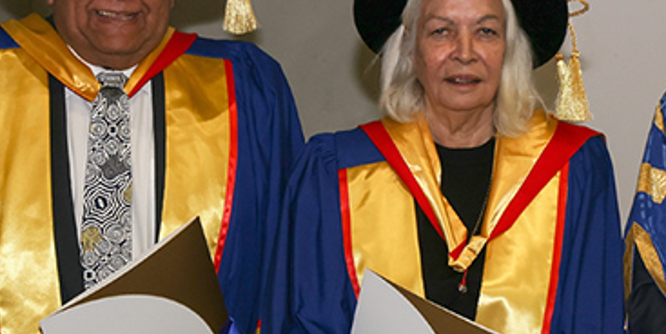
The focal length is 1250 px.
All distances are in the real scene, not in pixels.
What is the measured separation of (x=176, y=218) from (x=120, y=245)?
5.7 inches

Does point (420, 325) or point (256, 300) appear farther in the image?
point (256, 300)

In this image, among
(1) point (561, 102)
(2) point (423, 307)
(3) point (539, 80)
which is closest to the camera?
(2) point (423, 307)

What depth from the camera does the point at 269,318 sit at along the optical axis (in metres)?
2.68

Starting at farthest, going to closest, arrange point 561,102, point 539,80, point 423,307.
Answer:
point 539,80 → point 561,102 → point 423,307

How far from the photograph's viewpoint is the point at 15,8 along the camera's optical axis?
4957 mm

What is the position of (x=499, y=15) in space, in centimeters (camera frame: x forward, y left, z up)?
(271, -36, 33)

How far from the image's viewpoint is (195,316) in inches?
104

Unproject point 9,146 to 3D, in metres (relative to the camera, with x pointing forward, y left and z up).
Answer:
(2.89, 0.76, 0.05)

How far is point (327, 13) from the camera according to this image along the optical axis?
4.54 metres

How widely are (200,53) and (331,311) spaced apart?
32.2 inches

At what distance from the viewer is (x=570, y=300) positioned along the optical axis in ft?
8.73

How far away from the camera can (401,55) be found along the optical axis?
283cm

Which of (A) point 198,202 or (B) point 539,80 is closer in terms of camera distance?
(A) point 198,202

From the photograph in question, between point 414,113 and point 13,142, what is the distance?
3.07ft

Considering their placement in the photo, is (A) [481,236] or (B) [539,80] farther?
(B) [539,80]

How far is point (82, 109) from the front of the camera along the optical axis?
295 centimetres

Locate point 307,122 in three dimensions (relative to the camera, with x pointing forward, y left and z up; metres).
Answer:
(4.65, 0.10, 0.17)

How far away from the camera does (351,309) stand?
2638mm

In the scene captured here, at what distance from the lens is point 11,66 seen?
2961mm

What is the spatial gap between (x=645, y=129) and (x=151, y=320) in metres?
2.02

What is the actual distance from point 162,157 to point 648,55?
1.75m

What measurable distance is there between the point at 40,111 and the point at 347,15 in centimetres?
180
